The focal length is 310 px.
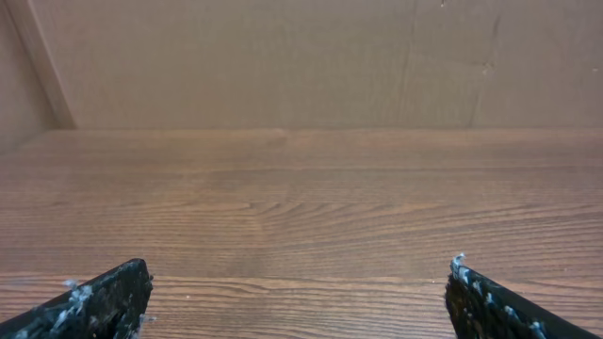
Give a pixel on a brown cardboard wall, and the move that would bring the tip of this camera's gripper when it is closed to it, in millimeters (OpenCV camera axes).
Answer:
(301, 56), offset (0, -241, 465)

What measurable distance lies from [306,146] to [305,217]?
7.78 inches

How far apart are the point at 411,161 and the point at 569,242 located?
0.221 metres

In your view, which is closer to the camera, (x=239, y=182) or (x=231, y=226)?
(x=231, y=226)

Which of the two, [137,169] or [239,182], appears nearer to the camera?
[239,182]

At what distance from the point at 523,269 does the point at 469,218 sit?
80mm

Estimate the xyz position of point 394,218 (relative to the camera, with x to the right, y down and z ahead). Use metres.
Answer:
(0.112, 0.060, 0.374)

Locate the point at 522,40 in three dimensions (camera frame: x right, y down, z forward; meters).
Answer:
(0.388, -0.228, 0.533)

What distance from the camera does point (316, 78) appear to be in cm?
57.9

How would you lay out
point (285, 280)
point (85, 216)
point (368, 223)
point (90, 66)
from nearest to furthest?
point (285, 280) < point (368, 223) < point (85, 216) < point (90, 66)

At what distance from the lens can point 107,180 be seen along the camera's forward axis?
0.466 metres

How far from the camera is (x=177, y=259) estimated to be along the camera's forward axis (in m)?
0.323

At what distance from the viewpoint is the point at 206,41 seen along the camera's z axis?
55.2 centimetres

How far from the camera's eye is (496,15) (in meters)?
0.515

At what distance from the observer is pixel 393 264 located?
31.2 centimetres

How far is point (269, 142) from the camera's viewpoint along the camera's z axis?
57.1cm

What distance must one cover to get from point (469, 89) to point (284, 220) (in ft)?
1.481

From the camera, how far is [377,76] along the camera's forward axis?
57.2 centimetres
